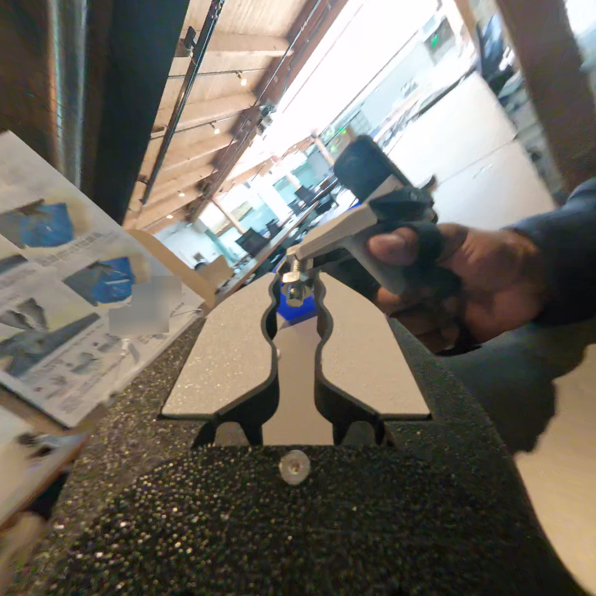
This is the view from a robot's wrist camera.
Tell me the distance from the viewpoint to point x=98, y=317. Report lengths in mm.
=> 424 mm
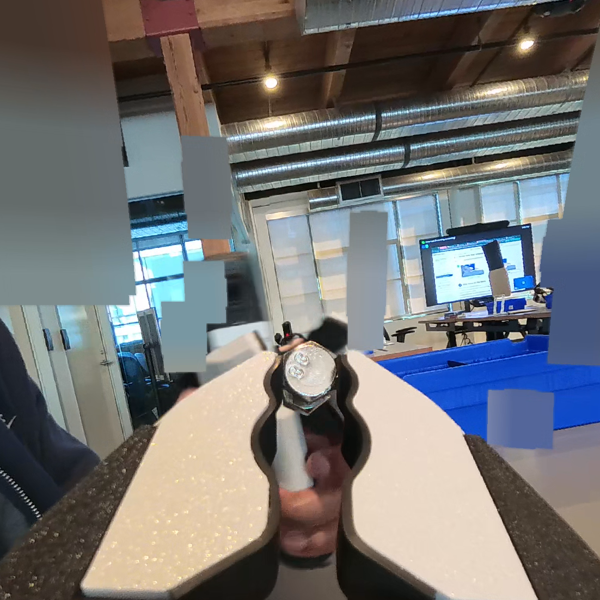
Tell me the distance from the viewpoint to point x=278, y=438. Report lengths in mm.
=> 231 mm
